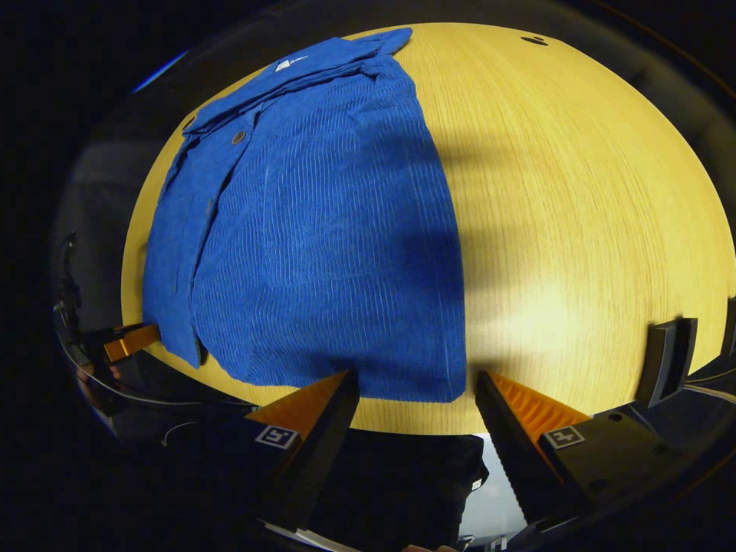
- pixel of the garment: (x=316, y=230)
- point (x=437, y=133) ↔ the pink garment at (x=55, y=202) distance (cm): Pink garment not found
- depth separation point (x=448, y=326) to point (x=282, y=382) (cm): 4
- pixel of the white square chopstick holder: Not found
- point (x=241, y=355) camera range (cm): 18
